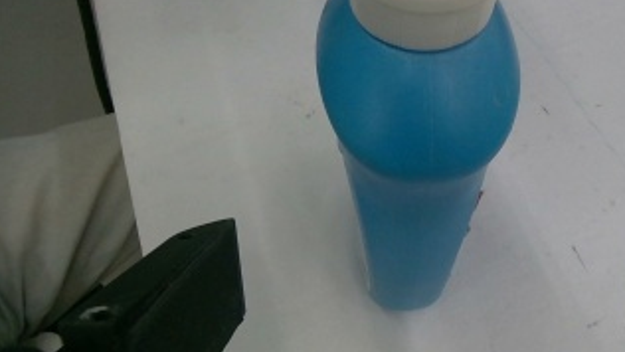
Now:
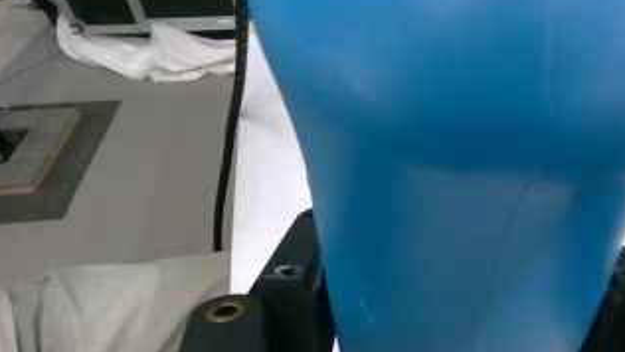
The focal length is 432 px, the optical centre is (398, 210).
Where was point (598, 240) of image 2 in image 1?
on the gripper
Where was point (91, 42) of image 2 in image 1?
out of view
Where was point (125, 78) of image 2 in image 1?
out of view
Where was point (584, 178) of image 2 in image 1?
on the gripper
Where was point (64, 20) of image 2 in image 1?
out of view
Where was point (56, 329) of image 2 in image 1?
out of view
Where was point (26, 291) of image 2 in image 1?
out of view
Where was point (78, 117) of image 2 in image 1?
out of view
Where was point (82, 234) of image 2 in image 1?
out of view
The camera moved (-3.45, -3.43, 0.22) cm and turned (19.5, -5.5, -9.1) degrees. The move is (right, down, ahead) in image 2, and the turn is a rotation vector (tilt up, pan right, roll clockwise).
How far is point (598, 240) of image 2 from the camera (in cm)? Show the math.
Match in image 1: it moves with the camera, so can't triangulate
Depth ≈ 5.2 cm
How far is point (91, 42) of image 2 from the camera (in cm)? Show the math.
Match in image 1: out of view, so can't triangulate
Depth ≈ 173.8 cm
